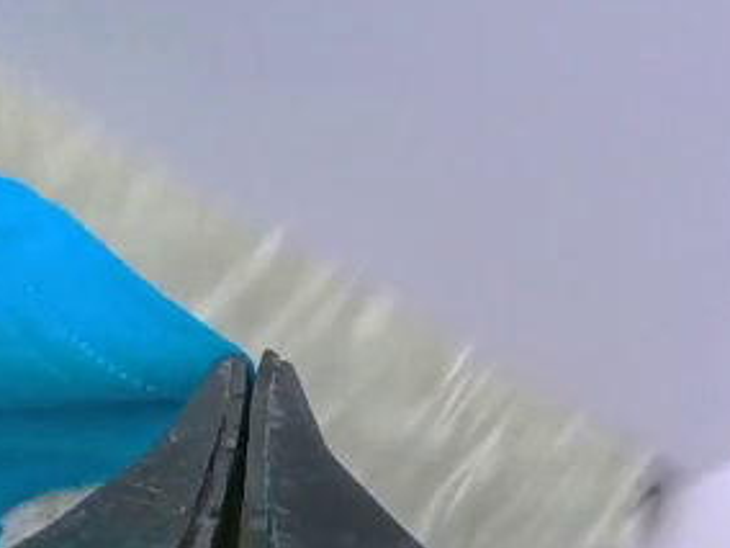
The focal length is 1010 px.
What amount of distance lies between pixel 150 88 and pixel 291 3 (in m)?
0.15

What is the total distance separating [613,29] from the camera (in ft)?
1.68

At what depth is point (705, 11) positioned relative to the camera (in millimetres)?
486

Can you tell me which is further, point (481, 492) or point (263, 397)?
point (481, 492)

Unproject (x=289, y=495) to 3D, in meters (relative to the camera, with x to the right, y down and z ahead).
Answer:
(-0.007, 0.020, 0.093)

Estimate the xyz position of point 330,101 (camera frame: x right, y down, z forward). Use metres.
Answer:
(-0.022, -0.106, 0.624)

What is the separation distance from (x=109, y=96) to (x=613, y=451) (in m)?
0.45

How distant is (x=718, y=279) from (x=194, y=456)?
568 millimetres

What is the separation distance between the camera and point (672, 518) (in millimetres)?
771

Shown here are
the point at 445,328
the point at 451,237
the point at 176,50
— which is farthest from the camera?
the point at 445,328

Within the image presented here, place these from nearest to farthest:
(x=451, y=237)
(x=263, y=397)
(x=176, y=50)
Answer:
(x=263, y=397), (x=176, y=50), (x=451, y=237)

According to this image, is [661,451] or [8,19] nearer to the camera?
[8,19]

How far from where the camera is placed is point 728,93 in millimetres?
517

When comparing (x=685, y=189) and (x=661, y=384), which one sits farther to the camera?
(x=661, y=384)

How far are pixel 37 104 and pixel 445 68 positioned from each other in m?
0.30

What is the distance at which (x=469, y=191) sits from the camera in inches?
25.26

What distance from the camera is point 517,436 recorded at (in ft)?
2.40

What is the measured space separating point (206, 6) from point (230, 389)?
20.02 inches

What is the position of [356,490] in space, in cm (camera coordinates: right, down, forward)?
(-0.1, 2.0, 9.5)

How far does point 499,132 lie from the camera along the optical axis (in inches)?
23.39

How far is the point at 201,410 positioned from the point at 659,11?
432 millimetres

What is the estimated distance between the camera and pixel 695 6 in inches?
19.11

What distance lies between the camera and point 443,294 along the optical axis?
735 mm
